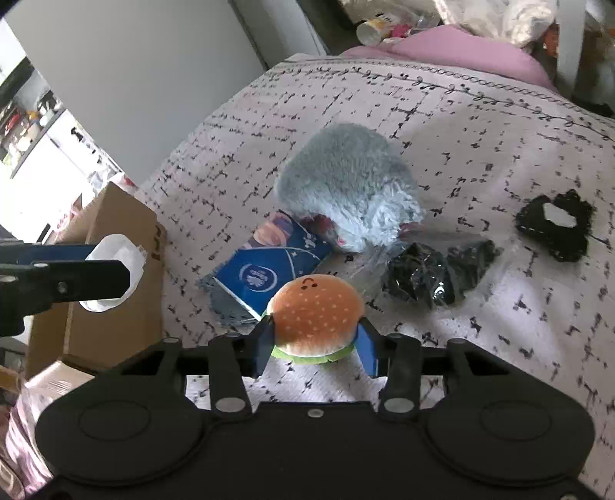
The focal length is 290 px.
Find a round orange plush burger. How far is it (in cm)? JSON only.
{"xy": [317, 311], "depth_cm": 13.6}
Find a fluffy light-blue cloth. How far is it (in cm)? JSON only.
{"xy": [346, 176], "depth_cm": 16.2}
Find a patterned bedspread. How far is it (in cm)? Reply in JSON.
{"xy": [483, 143], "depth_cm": 21.1}
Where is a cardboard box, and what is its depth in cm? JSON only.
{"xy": [99, 339], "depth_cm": 16.4}
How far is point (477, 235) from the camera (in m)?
0.156
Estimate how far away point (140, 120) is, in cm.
104.1
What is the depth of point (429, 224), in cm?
19.5
